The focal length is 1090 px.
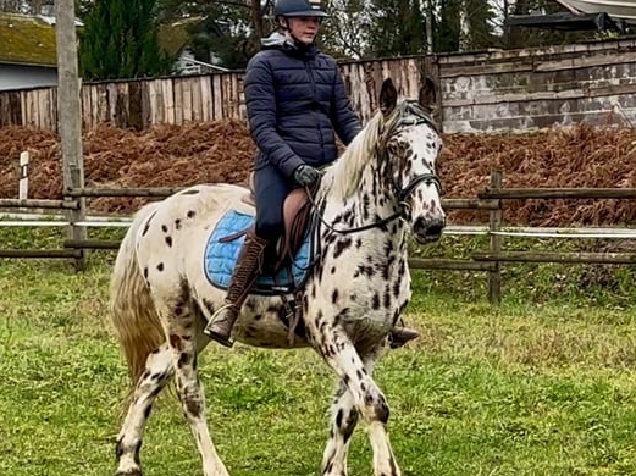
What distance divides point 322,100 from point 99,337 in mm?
5563

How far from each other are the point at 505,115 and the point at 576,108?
3.93 ft

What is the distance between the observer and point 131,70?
30.5 metres

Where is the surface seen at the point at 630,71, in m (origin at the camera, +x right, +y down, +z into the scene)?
(5.00, -2.66, 17.75)

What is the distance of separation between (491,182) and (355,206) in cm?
799

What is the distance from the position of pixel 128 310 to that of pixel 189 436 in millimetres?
1301

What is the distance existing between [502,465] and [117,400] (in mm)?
3209

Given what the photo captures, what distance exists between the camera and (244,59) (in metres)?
34.9

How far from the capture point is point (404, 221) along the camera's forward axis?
17.3ft

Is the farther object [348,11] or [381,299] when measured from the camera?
[348,11]

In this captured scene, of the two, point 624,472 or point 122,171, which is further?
point 122,171

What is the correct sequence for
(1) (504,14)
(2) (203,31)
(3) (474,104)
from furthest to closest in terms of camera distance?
1. (2) (203,31)
2. (1) (504,14)
3. (3) (474,104)

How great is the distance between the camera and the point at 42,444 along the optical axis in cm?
691

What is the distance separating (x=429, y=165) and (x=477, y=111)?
46.9 ft

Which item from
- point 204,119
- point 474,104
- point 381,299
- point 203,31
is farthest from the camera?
point 203,31

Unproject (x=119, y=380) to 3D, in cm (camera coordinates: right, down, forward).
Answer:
(-160, 115, 875)

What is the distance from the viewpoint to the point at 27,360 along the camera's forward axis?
920 cm

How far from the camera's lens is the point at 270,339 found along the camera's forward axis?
19.1 feet

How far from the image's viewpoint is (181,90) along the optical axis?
74.9 feet

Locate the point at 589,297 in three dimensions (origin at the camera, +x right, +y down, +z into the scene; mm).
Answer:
(3132, 686, 12737)

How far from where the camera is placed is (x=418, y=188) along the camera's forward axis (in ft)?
16.0

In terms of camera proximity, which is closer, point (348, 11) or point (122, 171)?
point (122, 171)

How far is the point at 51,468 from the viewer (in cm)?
635
